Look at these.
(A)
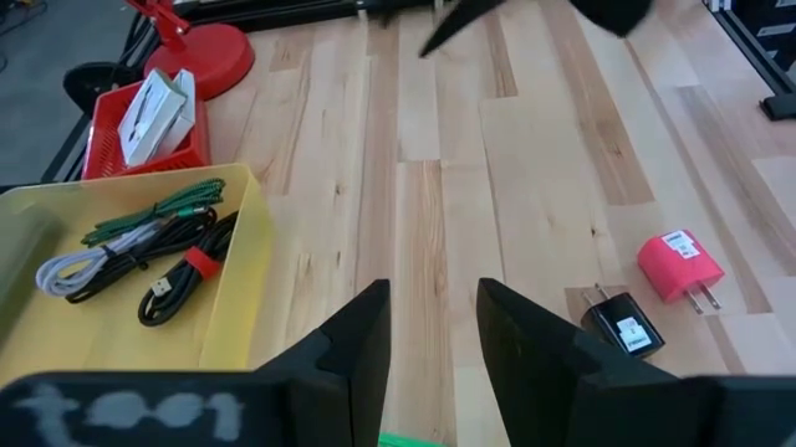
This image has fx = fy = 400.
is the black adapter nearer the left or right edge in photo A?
Right.
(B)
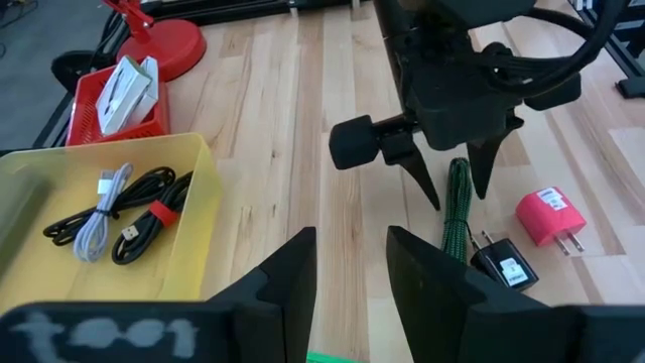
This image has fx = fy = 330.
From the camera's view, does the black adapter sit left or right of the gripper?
Right.
